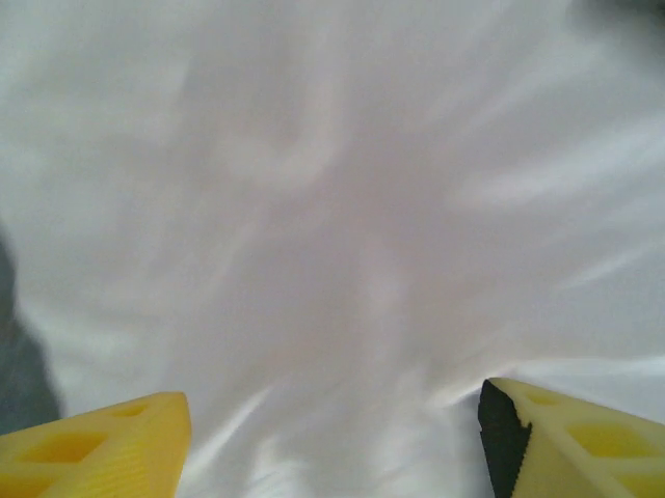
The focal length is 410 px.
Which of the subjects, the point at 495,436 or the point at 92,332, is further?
the point at 92,332

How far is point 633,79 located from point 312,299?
0.14 metres

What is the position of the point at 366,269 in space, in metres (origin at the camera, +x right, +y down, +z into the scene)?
(0.015, 0.008, 0.161)

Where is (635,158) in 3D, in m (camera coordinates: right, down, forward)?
(0.110, -0.033, 0.145)

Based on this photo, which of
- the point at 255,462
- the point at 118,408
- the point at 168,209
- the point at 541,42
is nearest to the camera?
the point at 118,408

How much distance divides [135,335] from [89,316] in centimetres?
2.1

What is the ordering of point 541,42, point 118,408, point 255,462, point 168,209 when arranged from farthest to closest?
point 255,462
point 168,209
point 541,42
point 118,408

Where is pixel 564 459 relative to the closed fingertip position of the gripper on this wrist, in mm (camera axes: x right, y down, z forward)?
(34, -3, -33)

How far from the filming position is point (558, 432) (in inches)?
2.61

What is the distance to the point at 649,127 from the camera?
14.2cm

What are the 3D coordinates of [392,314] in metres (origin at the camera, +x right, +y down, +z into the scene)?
(0.026, 0.026, 0.164)

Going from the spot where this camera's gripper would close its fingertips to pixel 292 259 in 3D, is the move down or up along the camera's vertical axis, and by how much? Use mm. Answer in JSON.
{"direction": "up", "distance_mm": 31}

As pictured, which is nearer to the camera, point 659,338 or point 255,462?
point 659,338

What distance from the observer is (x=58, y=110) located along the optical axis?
0.16 metres

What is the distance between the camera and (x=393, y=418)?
17.4 centimetres

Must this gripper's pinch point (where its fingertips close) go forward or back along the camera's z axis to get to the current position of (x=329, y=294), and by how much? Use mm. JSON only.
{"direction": "forward", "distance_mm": 71}

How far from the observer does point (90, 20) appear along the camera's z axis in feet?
0.49

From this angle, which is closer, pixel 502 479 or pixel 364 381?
pixel 502 479

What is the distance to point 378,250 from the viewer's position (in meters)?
0.16

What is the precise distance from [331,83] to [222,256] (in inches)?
3.09

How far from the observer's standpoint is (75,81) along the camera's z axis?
154mm

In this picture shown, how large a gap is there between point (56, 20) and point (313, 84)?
0.10 m

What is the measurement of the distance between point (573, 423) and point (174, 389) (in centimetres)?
15.8

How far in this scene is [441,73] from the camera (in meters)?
0.14

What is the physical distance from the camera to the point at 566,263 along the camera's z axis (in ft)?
0.51

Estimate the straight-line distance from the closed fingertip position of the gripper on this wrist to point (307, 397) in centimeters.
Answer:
8.7
